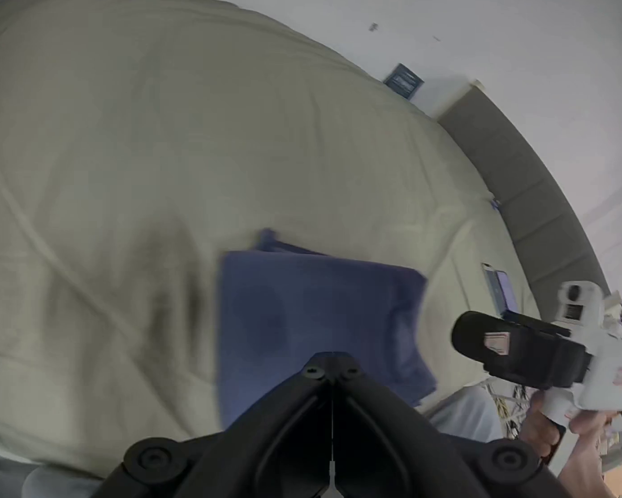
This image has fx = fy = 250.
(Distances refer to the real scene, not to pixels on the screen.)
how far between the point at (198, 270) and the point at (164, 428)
The straight-line distance between the point at (198, 270) and the point at (164, 428) is 13 cm.
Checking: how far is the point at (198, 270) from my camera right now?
The camera depth at the point at (198, 270) is 21 cm.
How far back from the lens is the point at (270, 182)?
Measured from the camera, the point at (270, 182) is 30 cm away.
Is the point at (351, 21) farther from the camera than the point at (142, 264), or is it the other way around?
Of the point at (351, 21) and the point at (142, 264), the one with the larger depth is the point at (351, 21).
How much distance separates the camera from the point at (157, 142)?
The distance between the lens and the point at (157, 142) is 23 cm.
